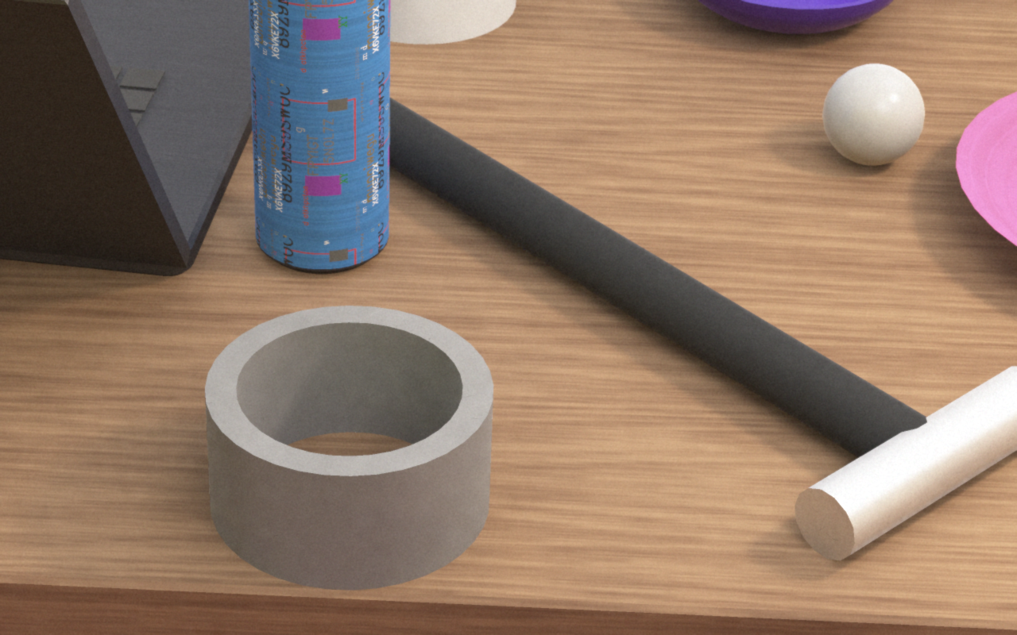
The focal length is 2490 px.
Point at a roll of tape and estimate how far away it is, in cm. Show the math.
Pixel: (344, 497)
Endpoints: (207, 448), (490, 448)
Size in the image = 490 - 207 = 283 px
Actual size ≈ 9.4 cm
Distance from the camera = focal length × actual size / size in the image = 2490 × 9.4 / 283 = 82.7 cm
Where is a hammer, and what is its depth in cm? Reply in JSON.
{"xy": [735, 346], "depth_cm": 91.1}
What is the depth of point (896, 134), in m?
1.035
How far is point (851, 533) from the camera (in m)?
0.830
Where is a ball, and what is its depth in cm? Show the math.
Pixel: (873, 114)
Endpoints: (832, 145), (914, 84)
Size in the image = √((914 - 832)² + (145 - 84)²) = 102 px
Actual size ≈ 4.2 cm
Distance from the camera = focal length × actual size / size in the image = 2490 × 4.2 / 102 = 102.5 cm
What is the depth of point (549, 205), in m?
0.977
